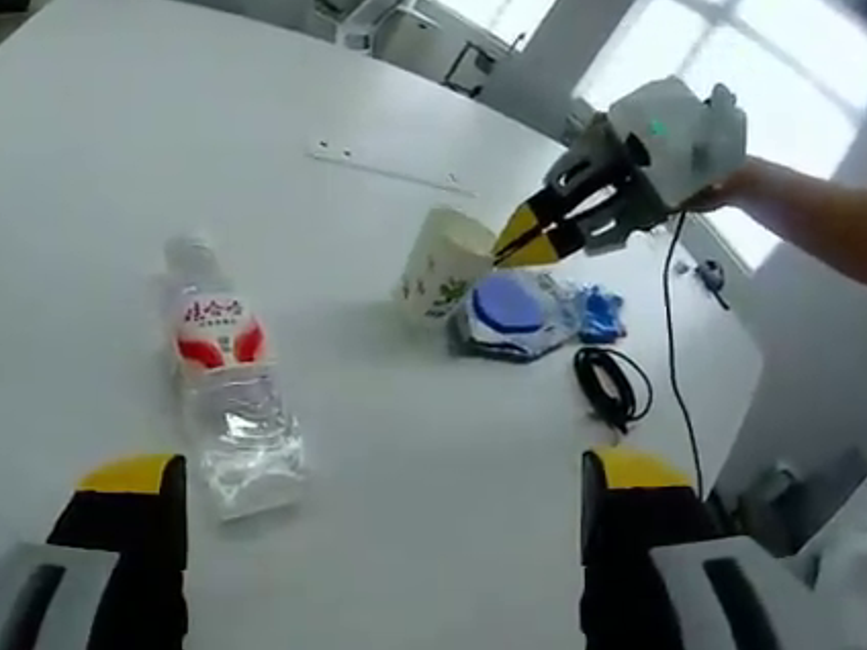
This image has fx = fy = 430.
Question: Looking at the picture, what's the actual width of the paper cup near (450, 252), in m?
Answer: Approx. 0.053 m.

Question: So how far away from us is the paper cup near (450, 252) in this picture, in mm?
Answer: Approx. 307 mm.

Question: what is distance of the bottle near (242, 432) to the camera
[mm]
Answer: Approx. 193 mm.

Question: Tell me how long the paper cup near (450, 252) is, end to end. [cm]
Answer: Approx. 9.4 cm.

